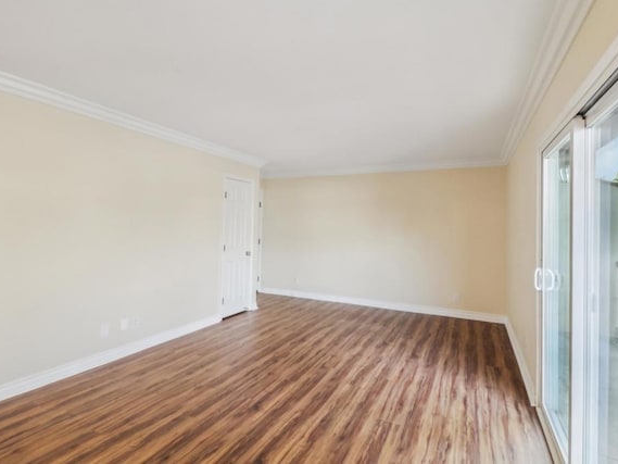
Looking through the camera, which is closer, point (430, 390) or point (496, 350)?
point (430, 390)

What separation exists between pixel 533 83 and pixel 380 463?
2.75 metres

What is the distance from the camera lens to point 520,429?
6.88 ft

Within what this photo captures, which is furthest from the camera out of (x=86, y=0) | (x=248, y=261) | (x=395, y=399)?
(x=248, y=261)

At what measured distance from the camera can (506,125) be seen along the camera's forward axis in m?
3.21

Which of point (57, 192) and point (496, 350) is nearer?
point (57, 192)

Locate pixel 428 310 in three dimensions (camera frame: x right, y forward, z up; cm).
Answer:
(196, 502, -128)

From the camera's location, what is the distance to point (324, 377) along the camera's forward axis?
286 centimetres

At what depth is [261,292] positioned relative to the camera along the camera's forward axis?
650cm

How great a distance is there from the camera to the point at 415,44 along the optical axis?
72.8 inches

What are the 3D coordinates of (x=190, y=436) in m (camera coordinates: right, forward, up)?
(-0.77, 2.06, -1.34)

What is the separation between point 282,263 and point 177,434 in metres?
4.33

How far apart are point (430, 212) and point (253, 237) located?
294 centimetres

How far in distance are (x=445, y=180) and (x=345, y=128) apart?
232 centimetres

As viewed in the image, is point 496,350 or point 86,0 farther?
point 496,350

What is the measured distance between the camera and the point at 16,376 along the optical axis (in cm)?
255

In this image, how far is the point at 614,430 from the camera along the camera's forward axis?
1.36m

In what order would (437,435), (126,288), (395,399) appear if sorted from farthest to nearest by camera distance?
(126,288)
(395,399)
(437,435)

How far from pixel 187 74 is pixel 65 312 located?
234 centimetres

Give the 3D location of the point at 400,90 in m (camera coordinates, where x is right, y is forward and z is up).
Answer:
(0.74, 2.46, 1.13)

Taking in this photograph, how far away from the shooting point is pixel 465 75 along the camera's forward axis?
7.24 feet

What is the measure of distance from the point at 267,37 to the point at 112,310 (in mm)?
2956

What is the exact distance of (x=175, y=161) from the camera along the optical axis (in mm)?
3838
